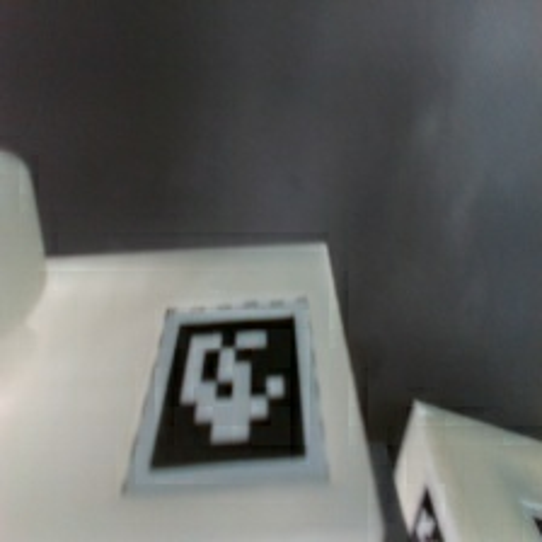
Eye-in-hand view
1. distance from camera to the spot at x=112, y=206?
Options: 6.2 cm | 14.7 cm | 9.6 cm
14.7 cm
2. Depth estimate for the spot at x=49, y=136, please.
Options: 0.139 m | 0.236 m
0.139 m
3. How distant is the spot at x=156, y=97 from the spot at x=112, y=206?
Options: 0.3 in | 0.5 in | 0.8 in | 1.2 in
1.2 in
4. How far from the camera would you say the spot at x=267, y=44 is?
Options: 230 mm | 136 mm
136 mm
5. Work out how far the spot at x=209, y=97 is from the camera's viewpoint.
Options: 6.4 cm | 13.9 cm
13.9 cm
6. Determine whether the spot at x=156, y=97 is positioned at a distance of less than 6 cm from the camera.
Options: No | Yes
No
